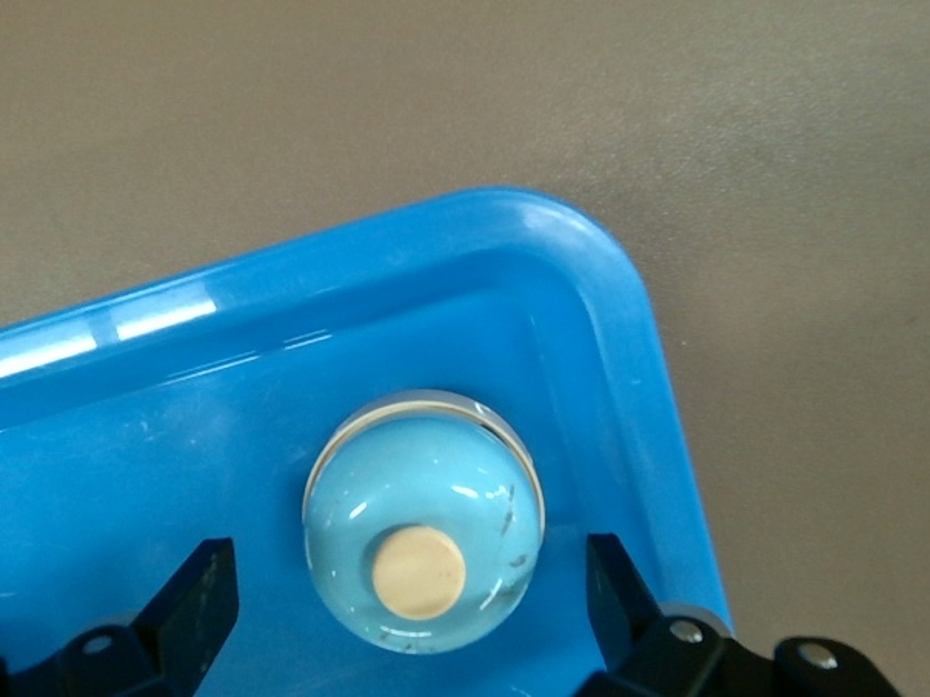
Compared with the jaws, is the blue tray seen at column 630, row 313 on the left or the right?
Right, I think.
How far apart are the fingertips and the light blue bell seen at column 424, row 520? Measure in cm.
3.9 centimeters in a straight line.
